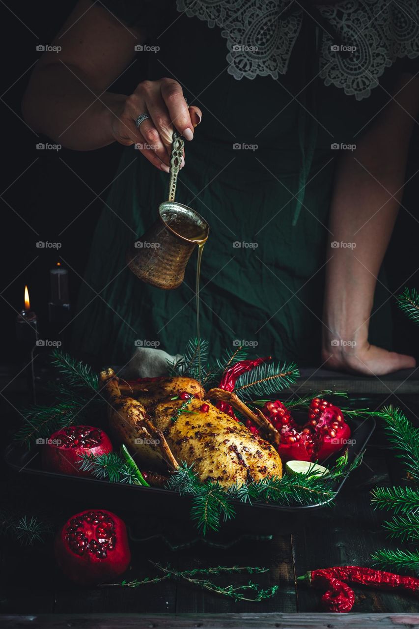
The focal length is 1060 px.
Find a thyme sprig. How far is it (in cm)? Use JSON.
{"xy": [209, 584], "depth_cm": 123.3}
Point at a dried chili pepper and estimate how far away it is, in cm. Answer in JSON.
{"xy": [369, 577], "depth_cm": 123.9}
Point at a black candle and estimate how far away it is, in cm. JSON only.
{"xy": [27, 341], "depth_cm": 154.1}
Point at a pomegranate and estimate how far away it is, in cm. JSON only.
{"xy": [311, 433], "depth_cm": 138.6}
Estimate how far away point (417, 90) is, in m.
1.677
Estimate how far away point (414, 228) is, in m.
1.891
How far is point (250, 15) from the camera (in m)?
1.579
